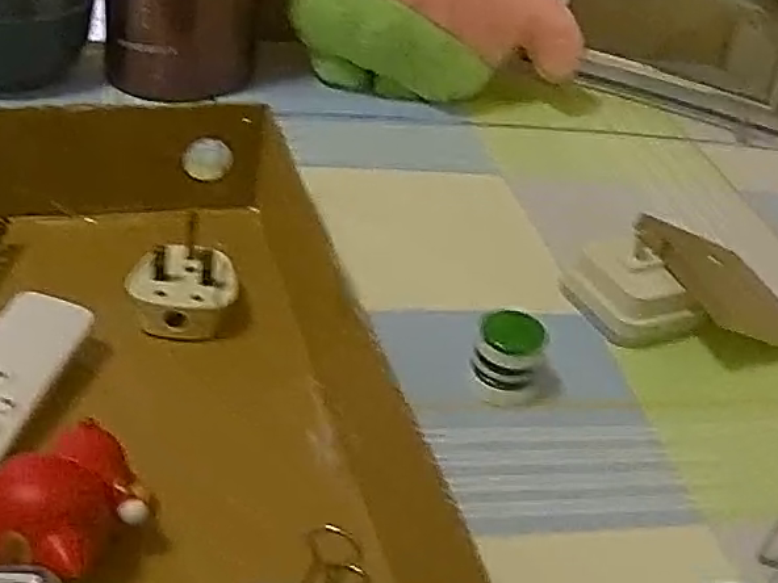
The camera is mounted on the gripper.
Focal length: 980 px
For the white plug to get to the green-topped striped cap at column 511, row 363, it must be dragged across the image to the right.
Considering only the image's vertical axis, the way the red toy lies from the white plug is down.
toward the tan card, the camera-relative depth direction for the red toy: farther
The way the green-topped striped cap at column 511, row 363 must go, vertically in the frame, to land at the red toy is down.
The cardboard box at column 367, row 376, when compared with the red toy in the photo, sits on the right.
